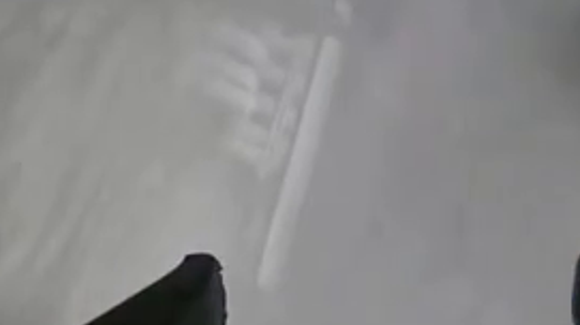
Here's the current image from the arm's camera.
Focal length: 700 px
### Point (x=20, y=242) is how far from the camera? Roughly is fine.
Roughly 6 inches from the viewpoint.

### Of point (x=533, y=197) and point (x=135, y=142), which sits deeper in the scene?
The farther one is point (x=533, y=197).

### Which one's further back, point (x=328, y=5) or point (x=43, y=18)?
Point (x=328, y=5) is further.

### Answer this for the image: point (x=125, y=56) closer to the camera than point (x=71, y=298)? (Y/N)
N.

